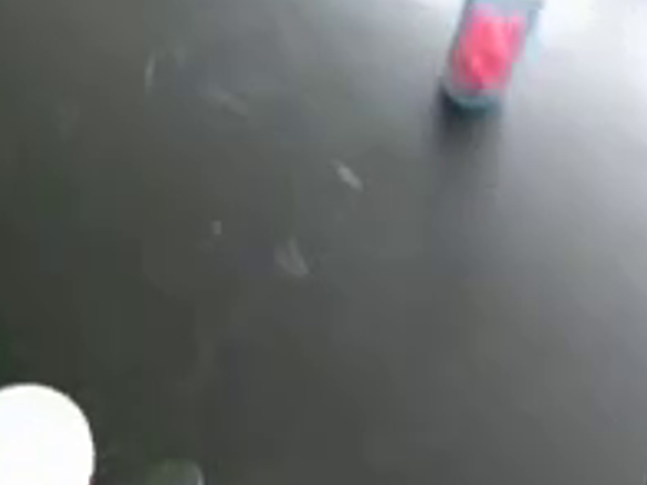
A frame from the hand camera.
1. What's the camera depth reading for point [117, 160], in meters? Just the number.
0.335
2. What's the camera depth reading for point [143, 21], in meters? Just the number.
0.368
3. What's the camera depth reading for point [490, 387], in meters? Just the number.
0.302
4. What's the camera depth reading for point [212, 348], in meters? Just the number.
0.301
